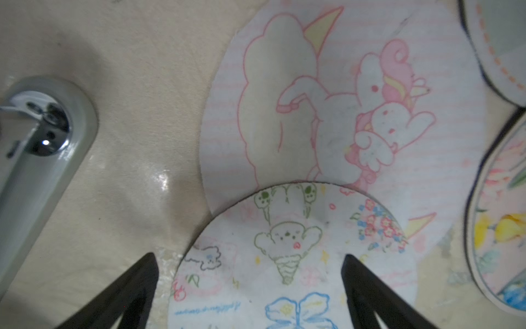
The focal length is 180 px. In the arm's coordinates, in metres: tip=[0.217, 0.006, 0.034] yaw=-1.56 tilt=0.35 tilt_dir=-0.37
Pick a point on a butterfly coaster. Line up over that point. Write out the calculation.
Butterfly coaster: at (285, 247)
Going straight down, the gripper lands at: (254, 242)
Gap right in the image ≈ 0.019 m
Gap up in the image ≈ -0.004 m
Image right, in the arm's axes = (cos(yaw), sin(yaw)) = (cos(-1.56), sin(-1.56)) = (0.011, -1.000)
Image up, in the arm's axes = (-sin(yaw), cos(yaw)) = (1.000, 0.011)
Move = gap right × image right + gap up × image up = 0.019 × (0.011, -1.000) + (-0.004) × (1.000, 0.011) = (-0.004, -0.019) m
Goal = tip + move = (0.217, 0.006) + (-0.004, -0.019) = (0.213, -0.013) m
Length of the move = √((-0.004)² + (-0.019)²) = 0.019 m
Lined up before moving (within 0.02 m)? 0.019 < 0.02, so yes
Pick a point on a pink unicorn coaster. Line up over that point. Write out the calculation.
Pink unicorn coaster: at (313, 99)
Going straight down, the gripper lands at: (254, 242)
Gap right in the image ≈ 0.033 m
Gap up in the image ≈ 0.081 m
Image right, in the arm's axes = (cos(yaw), sin(yaw)) = (cos(-1.56), sin(-1.56)) = (0.011, -1.000)
Image up, in the arm's axes = (-sin(yaw), cos(yaw)) = (1.000, 0.011)
Move = gap right × image right + gap up × image up = 0.033 × (0.011, -1.000) + 0.081 × (1.000, 0.011) = (0.081, -0.032) m
Goal = tip + move = (0.217, 0.006) + (0.081, -0.032) = (0.298, -0.026) m
Length of the move = √(0.081² + (-0.032)²) = 0.087 m
Lined up before moving (within 0.02 m)? 0.087 ≥ 0.02, so no
